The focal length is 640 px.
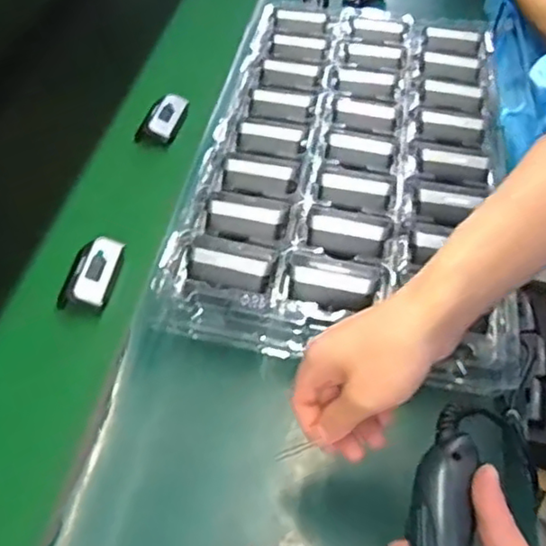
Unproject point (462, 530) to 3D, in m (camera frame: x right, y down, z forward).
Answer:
(0.116, 0.154, 0.421)

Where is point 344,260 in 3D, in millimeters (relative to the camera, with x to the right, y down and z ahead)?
(62, -13, 560)

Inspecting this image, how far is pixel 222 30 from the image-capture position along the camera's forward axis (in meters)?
0.921

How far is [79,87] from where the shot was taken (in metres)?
1.243

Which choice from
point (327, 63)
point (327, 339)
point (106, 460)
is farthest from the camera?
point (327, 63)

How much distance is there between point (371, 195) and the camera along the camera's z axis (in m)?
0.598

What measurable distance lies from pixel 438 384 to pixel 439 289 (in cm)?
18.4

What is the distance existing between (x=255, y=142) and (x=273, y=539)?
1.179ft

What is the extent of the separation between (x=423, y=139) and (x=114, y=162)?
0.353 metres

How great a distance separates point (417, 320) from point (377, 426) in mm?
99

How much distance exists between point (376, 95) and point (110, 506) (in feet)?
1.619

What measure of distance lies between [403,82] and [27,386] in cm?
50.9

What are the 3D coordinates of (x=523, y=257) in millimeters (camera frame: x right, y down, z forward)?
(144, -11, 375)

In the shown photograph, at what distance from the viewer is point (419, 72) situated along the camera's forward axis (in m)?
0.752

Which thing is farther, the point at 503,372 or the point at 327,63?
the point at 327,63

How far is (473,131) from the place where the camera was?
2.175 feet

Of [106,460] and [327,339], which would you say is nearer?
[327,339]

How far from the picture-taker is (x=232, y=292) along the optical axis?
0.536m

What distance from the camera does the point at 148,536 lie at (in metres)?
0.478

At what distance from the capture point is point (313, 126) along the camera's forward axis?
2.195 ft

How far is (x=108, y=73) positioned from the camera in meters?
1.254

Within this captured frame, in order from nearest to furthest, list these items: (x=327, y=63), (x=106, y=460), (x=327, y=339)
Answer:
(x=327, y=339) → (x=106, y=460) → (x=327, y=63)
